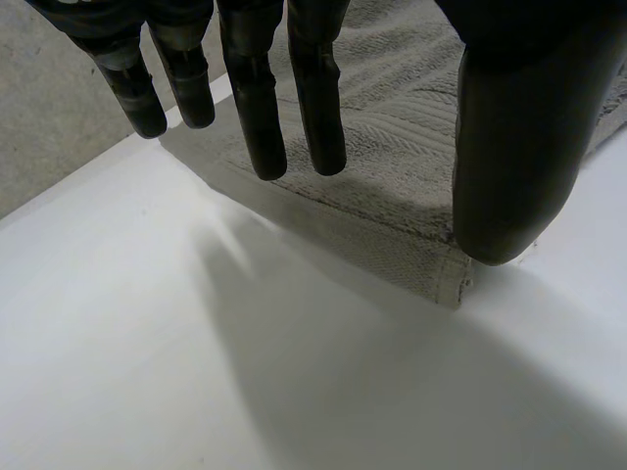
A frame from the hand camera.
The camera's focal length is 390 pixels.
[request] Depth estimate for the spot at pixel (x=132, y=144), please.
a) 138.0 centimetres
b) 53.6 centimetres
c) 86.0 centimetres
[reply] b
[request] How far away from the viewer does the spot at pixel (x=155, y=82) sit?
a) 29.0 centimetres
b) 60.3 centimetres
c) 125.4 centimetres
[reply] b
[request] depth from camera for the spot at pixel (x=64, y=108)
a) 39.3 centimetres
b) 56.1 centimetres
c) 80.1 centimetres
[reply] b
